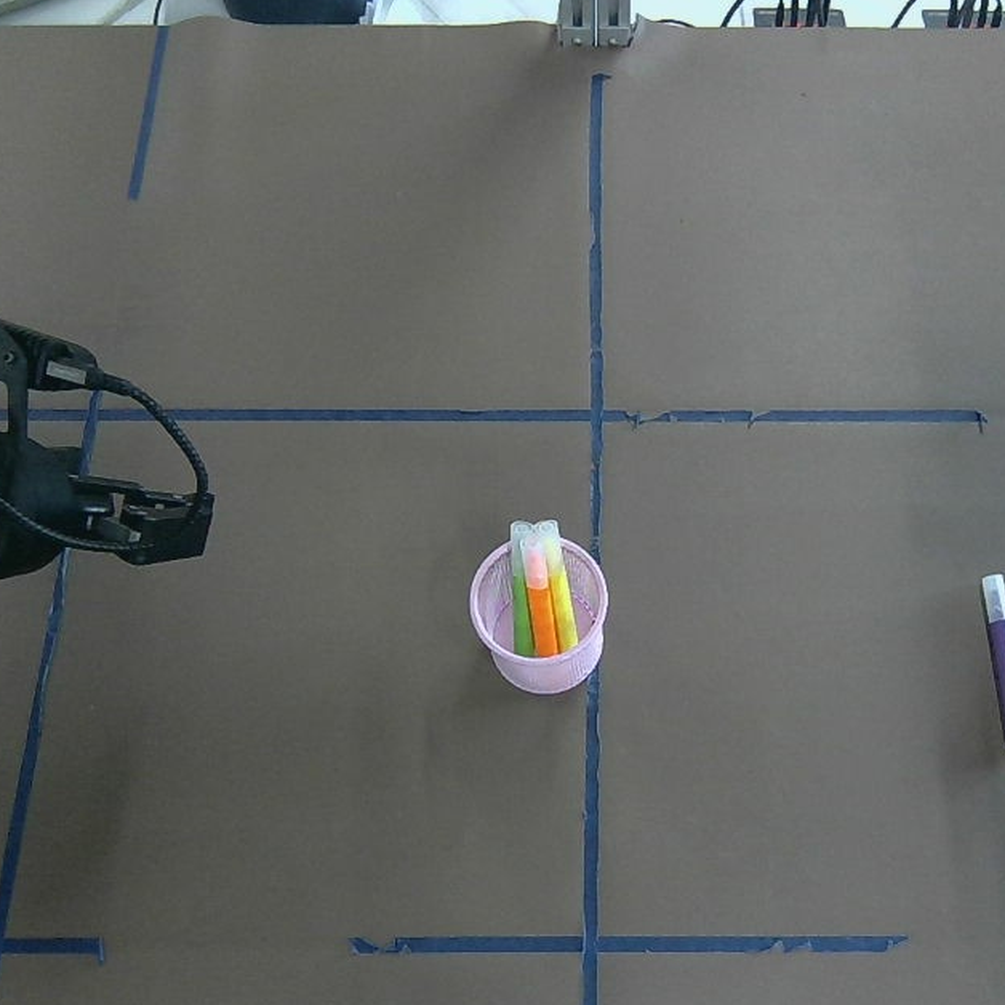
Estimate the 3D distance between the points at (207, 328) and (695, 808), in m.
0.55
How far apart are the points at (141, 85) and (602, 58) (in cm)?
42.0
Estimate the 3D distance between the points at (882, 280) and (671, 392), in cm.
21.0
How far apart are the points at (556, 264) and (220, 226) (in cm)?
29.2
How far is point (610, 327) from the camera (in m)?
0.93
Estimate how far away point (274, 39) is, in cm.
103.2
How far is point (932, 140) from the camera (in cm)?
99.8
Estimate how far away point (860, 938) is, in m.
0.76
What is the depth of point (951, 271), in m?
0.95
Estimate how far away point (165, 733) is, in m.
0.80
